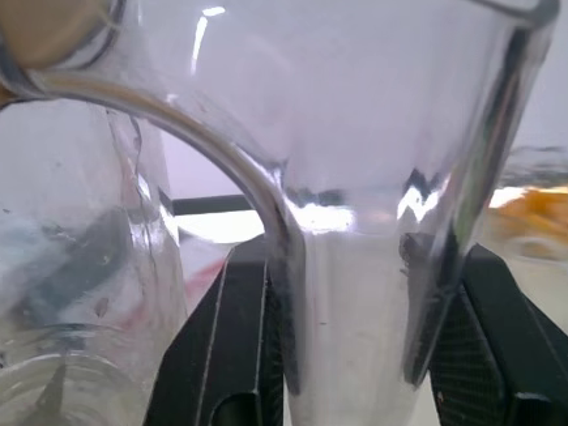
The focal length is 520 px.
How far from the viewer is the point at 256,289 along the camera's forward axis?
0.070 m

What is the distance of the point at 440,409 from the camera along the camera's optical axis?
78 millimetres

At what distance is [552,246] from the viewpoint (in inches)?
21.22

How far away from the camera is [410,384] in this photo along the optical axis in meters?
0.081

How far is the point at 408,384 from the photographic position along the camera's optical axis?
0.080m

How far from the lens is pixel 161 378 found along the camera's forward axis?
62mm

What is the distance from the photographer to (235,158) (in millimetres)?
68

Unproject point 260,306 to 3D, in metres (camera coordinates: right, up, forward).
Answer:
(-0.003, -0.012, 0.069)

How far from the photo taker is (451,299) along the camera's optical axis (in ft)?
0.237

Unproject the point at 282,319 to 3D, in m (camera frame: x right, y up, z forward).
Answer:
(0.000, -0.015, 0.075)

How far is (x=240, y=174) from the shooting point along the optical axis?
0.072 metres
